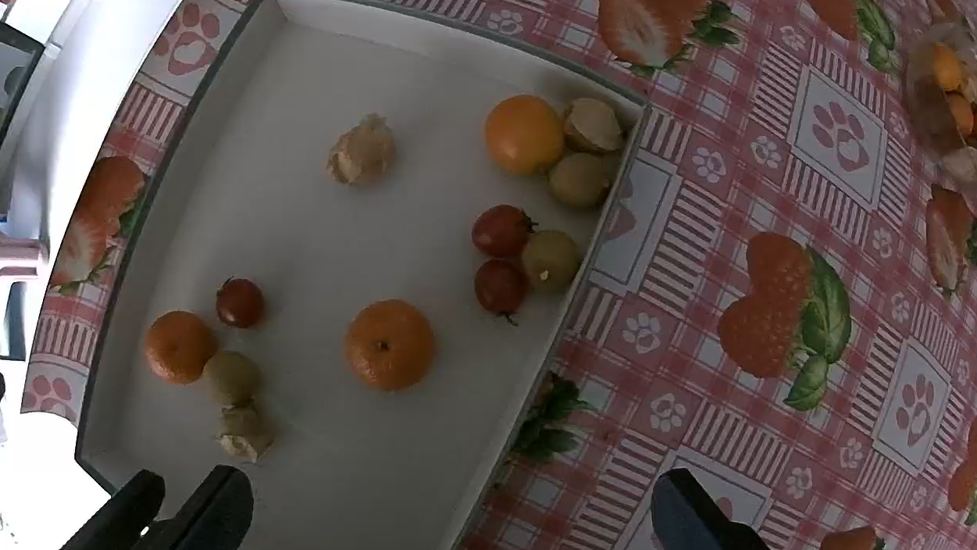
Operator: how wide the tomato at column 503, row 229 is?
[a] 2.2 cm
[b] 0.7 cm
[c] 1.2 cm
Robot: [a] 2.2 cm
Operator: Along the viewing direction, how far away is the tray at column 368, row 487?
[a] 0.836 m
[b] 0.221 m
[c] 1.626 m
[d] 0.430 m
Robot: [b] 0.221 m
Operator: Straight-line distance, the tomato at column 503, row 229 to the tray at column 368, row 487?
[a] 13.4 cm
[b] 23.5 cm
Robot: [a] 13.4 cm
